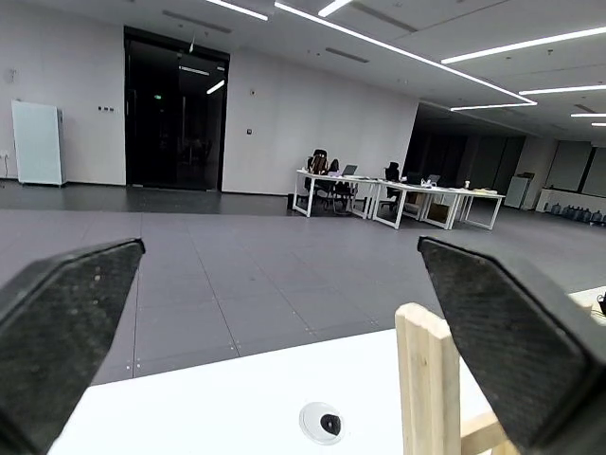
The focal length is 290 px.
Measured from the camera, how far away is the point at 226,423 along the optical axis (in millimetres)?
346

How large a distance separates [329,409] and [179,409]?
192 mm

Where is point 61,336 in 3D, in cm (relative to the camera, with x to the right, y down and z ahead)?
(-5.2, 2.1, 6.2)

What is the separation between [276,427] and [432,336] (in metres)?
0.266

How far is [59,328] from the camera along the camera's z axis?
2.43 inches

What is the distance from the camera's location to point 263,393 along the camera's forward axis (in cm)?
39.5

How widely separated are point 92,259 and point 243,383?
1.280ft

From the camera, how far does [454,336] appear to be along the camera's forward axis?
3.12 inches

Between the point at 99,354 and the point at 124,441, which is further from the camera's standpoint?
the point at 124,441

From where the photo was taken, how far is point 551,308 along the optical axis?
1.99 inches

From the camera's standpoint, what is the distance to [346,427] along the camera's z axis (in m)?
0.366

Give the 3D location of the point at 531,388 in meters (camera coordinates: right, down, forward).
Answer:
(0.042, 0.027, 0.052)

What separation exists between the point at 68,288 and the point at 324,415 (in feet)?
1.284

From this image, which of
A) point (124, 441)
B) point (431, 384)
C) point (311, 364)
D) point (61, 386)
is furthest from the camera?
point (311, 364)

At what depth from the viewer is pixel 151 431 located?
0.322m

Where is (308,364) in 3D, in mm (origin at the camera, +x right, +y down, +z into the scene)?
(11, 200, 463)

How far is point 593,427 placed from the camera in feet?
0.141

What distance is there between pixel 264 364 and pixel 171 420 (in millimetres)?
146

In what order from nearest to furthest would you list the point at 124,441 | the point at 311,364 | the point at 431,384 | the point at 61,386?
the point at 61,386
the point at 431,384
the point at 124,441
the point at 311,364

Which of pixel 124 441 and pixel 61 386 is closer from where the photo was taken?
pixel 61 386

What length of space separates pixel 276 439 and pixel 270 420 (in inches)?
0.97

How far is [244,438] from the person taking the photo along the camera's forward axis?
1.087ft
